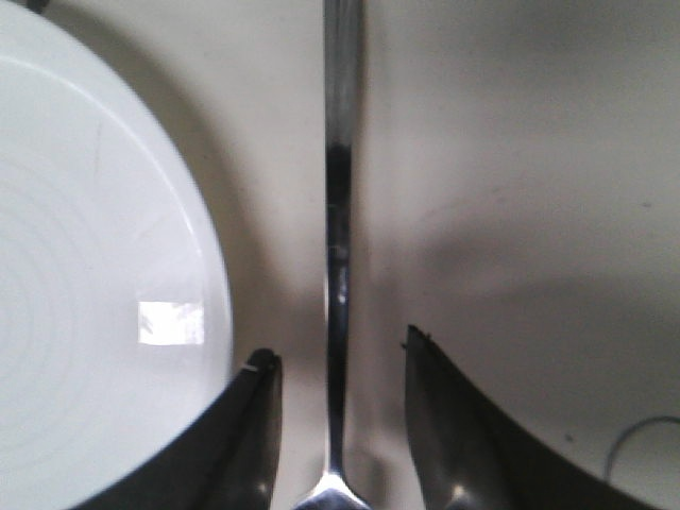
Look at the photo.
Which would the camera see as farther away: the spot at pixel (128, 339) or the spot at pixel (508, 470)?
1. the spot at pixel (128, 339) 2. the spot at pixel (508, 470)
1. the spot at pixel (128, 339)
If I'm looking through this camera, how far away is the spot at pixel (316, 440)?
1. 14.8 cm 2. 7.9 cm
1. 14.8 cm
closer one? the spot at pixel (525, 216) / the spot at pixel (471, 421)
1. the spot at pixel (525, 216) 2. the spot at pixel (471, 421)
2. the spot at pixel (471, 421)
How far is the spot at pixel (439, 138) from where the picture was taken?
1. 1.7 cm 2. 3.4 cm 3. 13.7 cm 4. 6.8 cm
3. 13.7 cm
Depth of the spot at pixel (322, 86) from the viewer?
1. 28.4 cm 2. 19.9 cm 3. 13.9 cm 4. 9.8 cm
3. 13.9 cm
